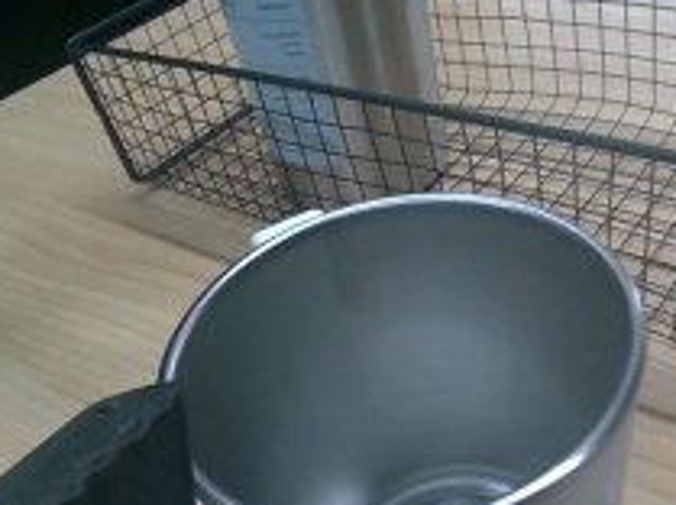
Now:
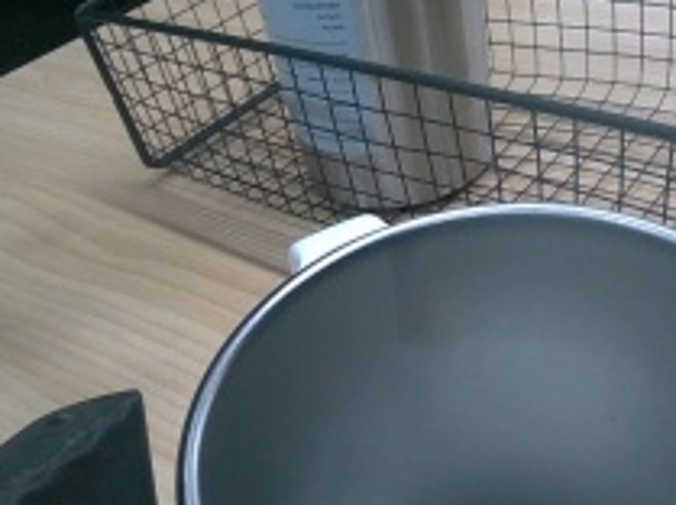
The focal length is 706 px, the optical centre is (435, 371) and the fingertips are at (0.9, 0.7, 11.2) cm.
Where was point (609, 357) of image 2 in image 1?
[506, 317]
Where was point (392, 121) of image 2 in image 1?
[348, 134]
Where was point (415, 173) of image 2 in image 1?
[371, 179]
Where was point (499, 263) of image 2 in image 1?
[412, 243]
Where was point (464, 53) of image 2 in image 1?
[415, 73]
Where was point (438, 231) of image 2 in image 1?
[363, 217]
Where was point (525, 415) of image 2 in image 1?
[444, 370]
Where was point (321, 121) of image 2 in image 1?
[287, 136]
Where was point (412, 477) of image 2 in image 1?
[354, 423]
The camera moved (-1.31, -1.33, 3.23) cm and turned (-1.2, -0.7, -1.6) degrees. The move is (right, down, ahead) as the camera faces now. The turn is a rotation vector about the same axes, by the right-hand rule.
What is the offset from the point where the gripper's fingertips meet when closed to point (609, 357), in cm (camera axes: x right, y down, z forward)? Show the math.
Match in image 1: (506, 317)
Lens distortion: small
Corrected for the turn = (506, 317) rotated by (1.2, 0.7, 1.6) degrees = (517, 304)
Disparity in x = 517 - 609 = -92 px
Pixels from centre = 517 - 435 = 82 px
Depth = (focal length · move right - pixels from centre · move ahead) / disparity = (706 · (-1.31) - 82 · 3.23) / (-92) = (-924.86 - 264.86) / (-92) = -1189.72 / (-92) = 12.9 cm
Right of the camera = (x - centre x) · depth / focal length = (609 - 435) · 12.9 / 706 = 3.2 cm
Down from the camera = (y - centre y) · depth / focal length = (357 - 371) · 12.9 / 706 = -0.3 cm
Offset = (right, down, depth) - fingertips = (3.2, -0.3, 12.9) - (0.9, 0.7, 11.2) = (2.3, -1.0, 1.7) cm
Would closing now pinch that exact spot? no
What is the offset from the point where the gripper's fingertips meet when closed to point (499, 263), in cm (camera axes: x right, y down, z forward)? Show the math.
Match in image 1: (412, 243)
Lens distortion: small
Corrected for the turn = (412, 243) rotated by (1.2, 0.7, 1.6) degrees = (424, 227)
Disparity in x = 424 - 499 = -75 px
Pixels from centre = 424 - 435 = -11 px
Depth = (focal length · move right - pixels from centre · move ahead) / disparity = (706 · (-1.31) - (-11) · 3.23) / (-75) = (-924.86 - (-35.53)) / (-75) = -889.33 / (-75) = 11.9 cm
Right of the camera = (x - centre x) · depth / focal length = (499 - 435) · 11.9 / 706 = 1.1 cm
Down from the camera = (y - centre y) · depth / focal length = (263 - 371) · 11.9 / 706 = -1.8 cm
Offset = (right, down, depth) - fingertips = (1.1, -1.8, 11.9) - (0.9, 0.7, 11.2) = (0.2, -2.5, 0.7) cm
Would closing now pinch that exact spot? no
